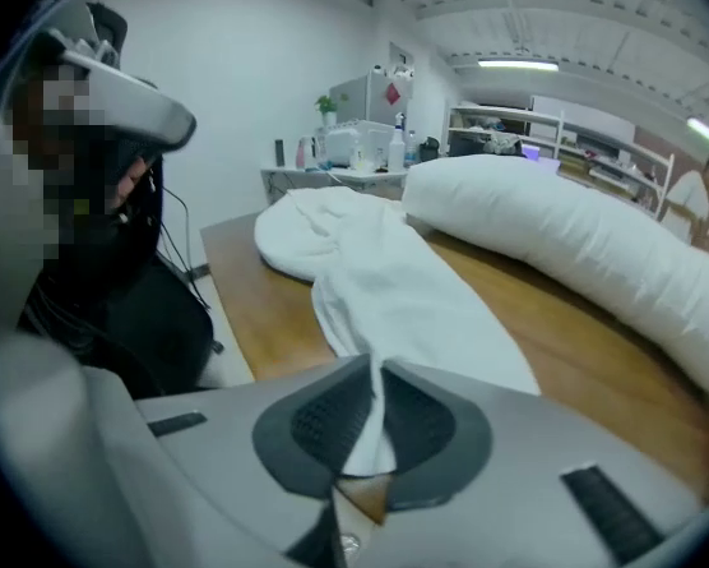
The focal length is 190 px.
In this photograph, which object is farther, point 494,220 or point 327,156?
point 327,156

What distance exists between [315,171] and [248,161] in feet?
2.885

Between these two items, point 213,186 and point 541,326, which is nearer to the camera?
point 541,326

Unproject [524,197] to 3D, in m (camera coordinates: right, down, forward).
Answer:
(0.199, -0.100, 0.161)

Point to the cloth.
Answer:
(388, 286)

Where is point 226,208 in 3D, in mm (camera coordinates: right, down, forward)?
(-1037, -575, 1342)

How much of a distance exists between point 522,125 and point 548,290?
6122 mm

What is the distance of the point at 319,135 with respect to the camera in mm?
994

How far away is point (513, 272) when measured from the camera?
8.06 inches

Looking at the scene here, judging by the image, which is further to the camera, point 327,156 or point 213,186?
point 213,186

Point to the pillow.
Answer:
[605,254]

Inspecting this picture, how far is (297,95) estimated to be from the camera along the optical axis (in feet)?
3.853

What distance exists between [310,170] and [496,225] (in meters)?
0.942

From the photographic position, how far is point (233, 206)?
4.493 feet

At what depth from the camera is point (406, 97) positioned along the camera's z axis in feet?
3.972

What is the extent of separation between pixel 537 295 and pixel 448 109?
405.4cm

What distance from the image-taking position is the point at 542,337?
0.125 metres

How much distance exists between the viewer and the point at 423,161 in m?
2.206

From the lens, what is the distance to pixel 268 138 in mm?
1255
